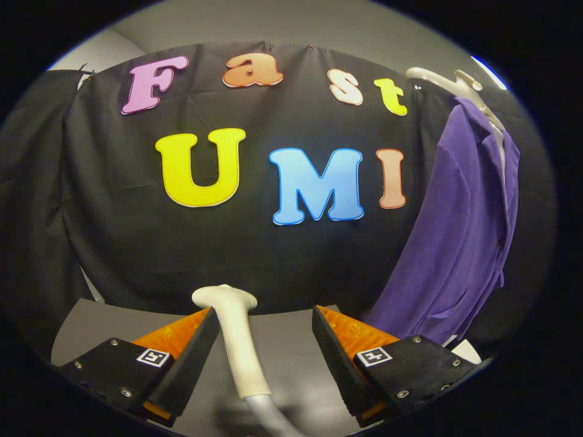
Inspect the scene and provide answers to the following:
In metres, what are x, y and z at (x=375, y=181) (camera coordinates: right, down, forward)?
(0.354, -0.177, 0.775)

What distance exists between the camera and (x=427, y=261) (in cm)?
21.9

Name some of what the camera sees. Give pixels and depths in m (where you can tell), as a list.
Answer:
- grey table (113, 321): 0.196 m
- garment (463, 243)
- pale hanger (444, 82)

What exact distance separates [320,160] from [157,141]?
573 millimetres

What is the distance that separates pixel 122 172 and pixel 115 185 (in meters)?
0.06

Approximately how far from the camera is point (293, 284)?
787 mm

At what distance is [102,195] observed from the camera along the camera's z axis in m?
0.46

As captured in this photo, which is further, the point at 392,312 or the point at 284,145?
the point at 284,145

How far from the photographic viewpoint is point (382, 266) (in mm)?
914

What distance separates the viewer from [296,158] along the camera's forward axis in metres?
0.67

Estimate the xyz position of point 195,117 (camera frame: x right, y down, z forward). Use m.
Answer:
(-0.302, -0.395, 0.527)

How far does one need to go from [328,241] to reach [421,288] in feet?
1.81

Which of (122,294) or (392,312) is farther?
(122,294)

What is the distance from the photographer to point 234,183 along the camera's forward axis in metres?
0.64

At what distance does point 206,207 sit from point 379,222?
0.71 metres

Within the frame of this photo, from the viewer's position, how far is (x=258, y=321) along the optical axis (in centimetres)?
28.9

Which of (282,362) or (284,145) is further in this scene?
(284,145)

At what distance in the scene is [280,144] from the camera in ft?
2.11
